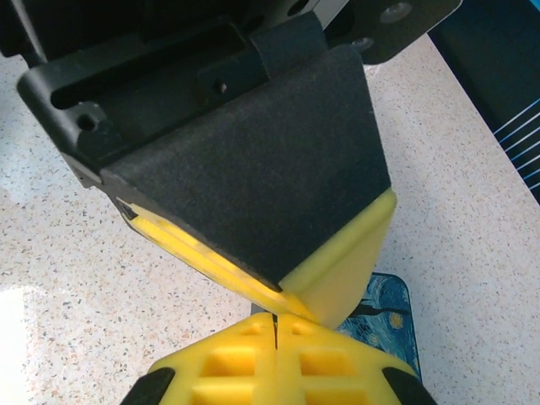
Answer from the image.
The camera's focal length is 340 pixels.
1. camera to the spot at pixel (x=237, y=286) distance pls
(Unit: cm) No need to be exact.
9 cm
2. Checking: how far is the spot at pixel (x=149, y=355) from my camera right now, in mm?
286 mm
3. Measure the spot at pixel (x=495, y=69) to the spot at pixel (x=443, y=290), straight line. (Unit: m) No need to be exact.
0.41 m
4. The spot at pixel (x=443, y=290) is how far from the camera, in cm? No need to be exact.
39 cm
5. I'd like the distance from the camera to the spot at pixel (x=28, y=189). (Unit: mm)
325 mm
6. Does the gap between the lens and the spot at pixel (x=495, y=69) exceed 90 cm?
no
